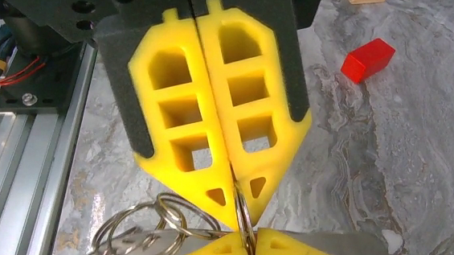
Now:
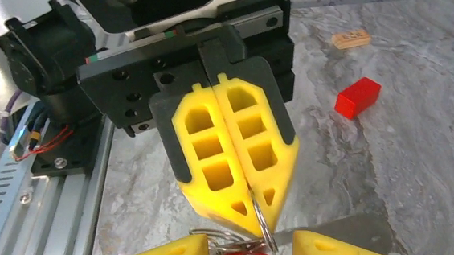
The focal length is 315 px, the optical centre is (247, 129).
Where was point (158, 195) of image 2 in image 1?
hidden
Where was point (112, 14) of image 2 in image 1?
moved
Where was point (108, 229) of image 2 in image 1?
[83, 179]
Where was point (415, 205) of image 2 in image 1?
[415, 182]
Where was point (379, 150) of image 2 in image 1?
[384, 120]
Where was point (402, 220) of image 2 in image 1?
[399, 197]
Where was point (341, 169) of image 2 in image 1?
[341, 136]
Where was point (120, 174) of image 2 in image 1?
[98, 119]
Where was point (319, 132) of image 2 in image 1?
[322, 94]
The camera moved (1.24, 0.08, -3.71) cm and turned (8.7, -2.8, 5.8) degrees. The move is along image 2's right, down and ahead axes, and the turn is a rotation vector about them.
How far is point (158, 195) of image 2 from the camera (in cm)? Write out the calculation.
In image 1: hidden, so can't triangulate
Depth by eye ≈ 34.9 cm
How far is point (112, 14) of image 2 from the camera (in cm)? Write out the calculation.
In image 1: it moved, so can't triangulate
Depth by eye ≈ 10.1 cm
